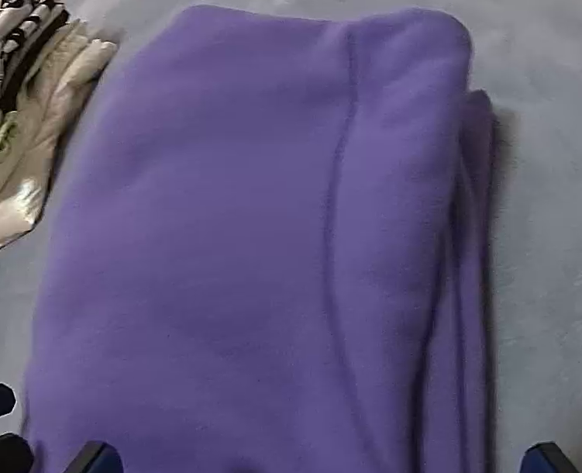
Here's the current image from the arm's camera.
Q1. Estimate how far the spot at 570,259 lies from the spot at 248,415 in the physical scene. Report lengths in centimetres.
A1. Approximately 13.8 centimetres.

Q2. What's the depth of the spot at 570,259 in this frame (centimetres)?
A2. It's 16.7 centimetres away.

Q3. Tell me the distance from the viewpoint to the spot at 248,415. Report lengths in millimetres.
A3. The spot at 248,415 sits about 141 millimetres away.

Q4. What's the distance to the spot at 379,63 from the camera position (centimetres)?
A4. Somewhere near 18.5 centimetres.

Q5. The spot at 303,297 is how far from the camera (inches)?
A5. The camera is 6.1 inches from the spot at 303,297.

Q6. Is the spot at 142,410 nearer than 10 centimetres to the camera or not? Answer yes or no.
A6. no

